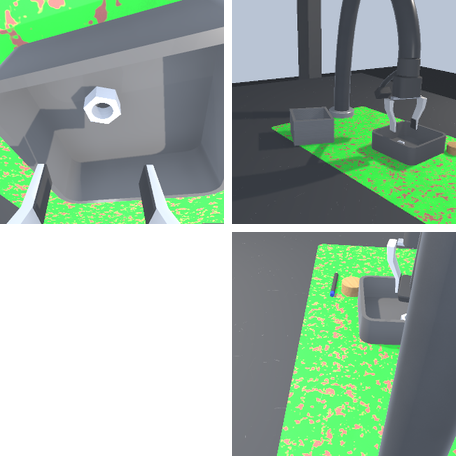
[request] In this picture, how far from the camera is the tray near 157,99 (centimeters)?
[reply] 15.0 cm
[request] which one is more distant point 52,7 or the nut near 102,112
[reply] the nut near 102,112
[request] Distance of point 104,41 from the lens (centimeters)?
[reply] 8.9 cm
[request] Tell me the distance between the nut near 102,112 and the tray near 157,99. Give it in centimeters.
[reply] 4.6 cm
